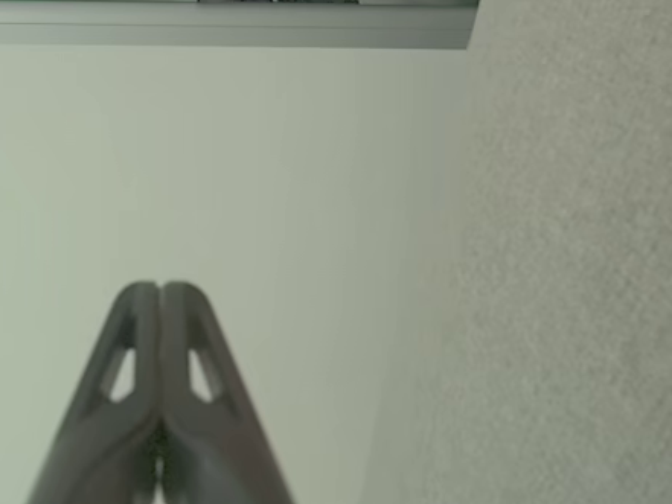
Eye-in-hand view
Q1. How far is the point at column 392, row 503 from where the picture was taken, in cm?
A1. 48.8 cm

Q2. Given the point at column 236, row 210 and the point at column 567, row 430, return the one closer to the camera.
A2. The point at column 567, row 430

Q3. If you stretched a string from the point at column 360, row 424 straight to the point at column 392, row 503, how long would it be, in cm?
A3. 50.8 cm

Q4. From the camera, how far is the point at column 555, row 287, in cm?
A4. 29.0 cm

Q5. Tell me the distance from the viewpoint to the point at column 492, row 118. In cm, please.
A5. 36.1 cm

